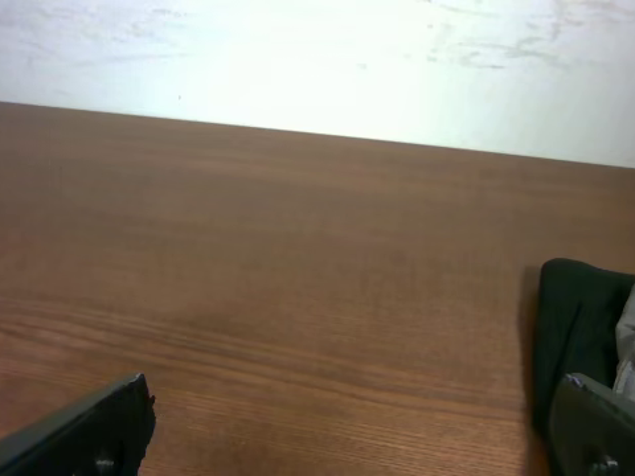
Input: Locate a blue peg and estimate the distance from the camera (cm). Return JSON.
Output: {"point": null, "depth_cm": null}
Input: What distance separates the surface at (279, 138) from the camera, in cm? Return JSON.
Output: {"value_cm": 61}
Input: What is the depth value of the black garment, in cm? Return JSON.
Output: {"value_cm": 30}
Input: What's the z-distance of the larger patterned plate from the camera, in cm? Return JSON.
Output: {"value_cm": null}
